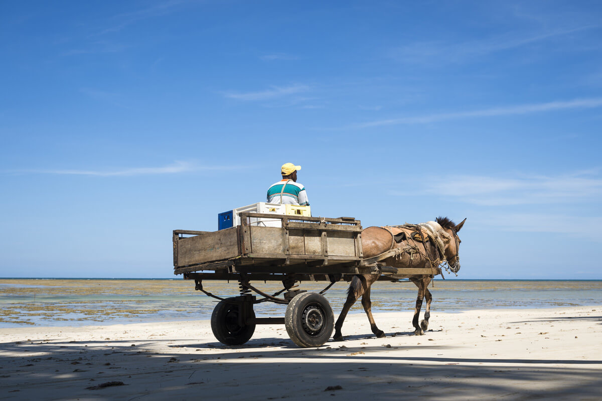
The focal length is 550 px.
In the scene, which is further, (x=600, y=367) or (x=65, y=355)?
(x=65, y=355)

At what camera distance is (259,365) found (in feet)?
24.3

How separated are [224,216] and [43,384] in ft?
13.7

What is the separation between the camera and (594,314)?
61.7ft

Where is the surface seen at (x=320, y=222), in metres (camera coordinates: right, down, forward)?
(0.35, 0.39, 9.78)

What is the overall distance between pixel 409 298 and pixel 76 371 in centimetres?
3153

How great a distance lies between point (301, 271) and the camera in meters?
10.3

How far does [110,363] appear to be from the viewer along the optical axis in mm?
8281

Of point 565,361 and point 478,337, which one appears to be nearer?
point 565,361

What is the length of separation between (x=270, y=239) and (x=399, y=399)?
4.57m

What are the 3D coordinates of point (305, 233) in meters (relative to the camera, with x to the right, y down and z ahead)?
(0.07, 0.57, 9.59)

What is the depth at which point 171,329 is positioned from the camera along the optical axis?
15.8m

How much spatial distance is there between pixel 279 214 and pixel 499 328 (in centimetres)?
742

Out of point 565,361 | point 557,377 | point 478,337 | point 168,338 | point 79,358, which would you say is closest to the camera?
point 557,377

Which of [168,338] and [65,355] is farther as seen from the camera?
[168,338]

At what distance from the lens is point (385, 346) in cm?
992

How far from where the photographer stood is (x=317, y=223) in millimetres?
9781

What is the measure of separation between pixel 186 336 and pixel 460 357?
26.0 ft

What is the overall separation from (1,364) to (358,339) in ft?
22.2

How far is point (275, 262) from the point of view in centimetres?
942

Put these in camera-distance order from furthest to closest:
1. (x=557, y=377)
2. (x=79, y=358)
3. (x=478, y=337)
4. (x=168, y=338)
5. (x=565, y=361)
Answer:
(x=168, y=338), (x=478, y=337), (x=79, y=358), (x=565, y=361), (x=557, y=377)

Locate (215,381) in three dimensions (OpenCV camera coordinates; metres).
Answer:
(-0.94, 2.00, 6.08)

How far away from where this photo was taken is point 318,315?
32.6 ft
